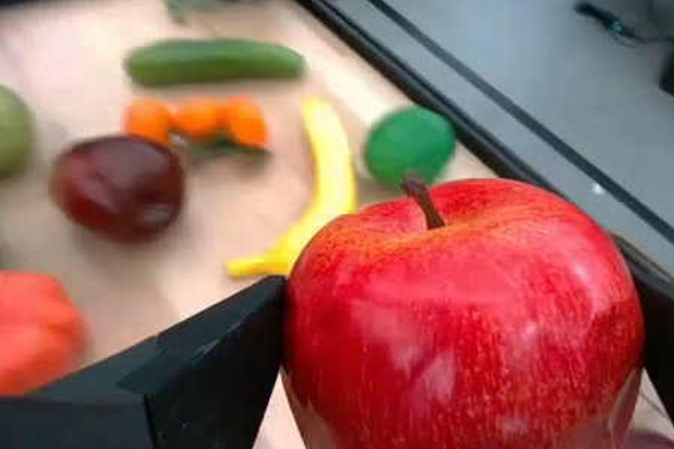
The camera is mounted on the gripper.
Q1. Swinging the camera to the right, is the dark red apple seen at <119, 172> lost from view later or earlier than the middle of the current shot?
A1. earlier

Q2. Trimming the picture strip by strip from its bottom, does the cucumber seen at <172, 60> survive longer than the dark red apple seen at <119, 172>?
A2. yes

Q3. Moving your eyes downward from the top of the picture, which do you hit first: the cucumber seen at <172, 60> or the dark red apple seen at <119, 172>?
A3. the cucumber

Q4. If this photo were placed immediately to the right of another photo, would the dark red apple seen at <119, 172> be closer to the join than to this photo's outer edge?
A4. yes

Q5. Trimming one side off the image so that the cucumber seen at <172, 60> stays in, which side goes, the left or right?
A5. right

